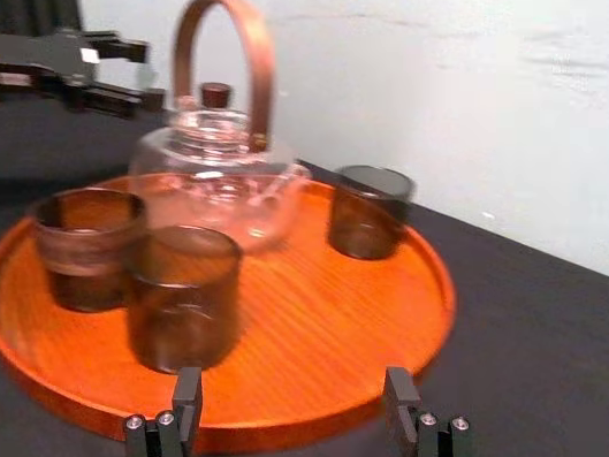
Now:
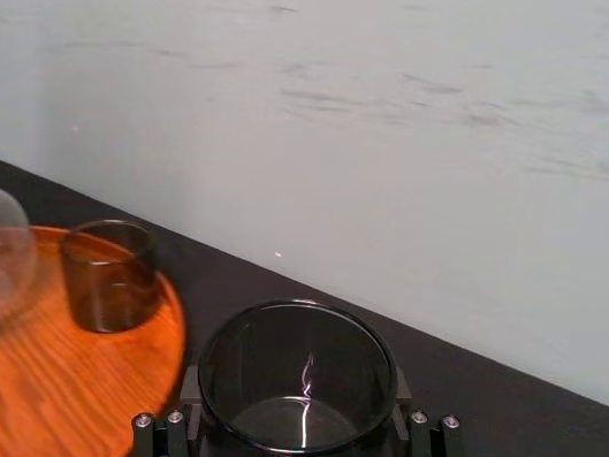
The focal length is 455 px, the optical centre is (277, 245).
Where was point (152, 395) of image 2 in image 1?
[426, 308]
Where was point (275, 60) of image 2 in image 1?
[526, 29]
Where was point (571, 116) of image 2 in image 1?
out of view
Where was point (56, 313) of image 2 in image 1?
[316, 241]
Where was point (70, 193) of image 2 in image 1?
hidden
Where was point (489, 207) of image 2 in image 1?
out of view
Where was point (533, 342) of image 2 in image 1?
out of view
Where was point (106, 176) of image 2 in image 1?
[312, 137]
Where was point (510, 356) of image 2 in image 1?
out of view
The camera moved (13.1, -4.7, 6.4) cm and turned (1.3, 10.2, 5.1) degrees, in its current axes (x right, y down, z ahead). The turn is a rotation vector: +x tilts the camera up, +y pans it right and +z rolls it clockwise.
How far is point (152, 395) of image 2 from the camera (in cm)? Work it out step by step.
In image 1: (426, 308)
Lens distortion: small
Without the rotation = (426, 308) rotated by (-1.3, -10.2, -5.1) degrees = (346, 306)
Shift in x = 346 - 152 = 194 px
Pixels from centre = 346 - 277 = 69 px
Depth = (focal length * move right - pixels from centre * move ahead) / shift = (455 * 13.1 - 69 * 6.4) / 194 = (5960.5 - 441.6) / 194 = 5518.9 / 194 = 28.4 cm
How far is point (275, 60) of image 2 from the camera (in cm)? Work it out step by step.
In image 1: (526, 29)
Lens distortion: small
Without the rotation = (526, 29) rotated by (-1.3, -10.2, -5.1) degrees = (410, 40)
Shift in x = 410 - 275 = 135 px
Pixels from centre = 410 - 277 = 133 px
Depth = (focal length * move right - pixels from centre * move ahead) / shift = (455 * 13.1 - 133 * 6.4) / 135 = (5960.5 - 851.2) / 135 = 5109.3 / 135 = 37.8 cm
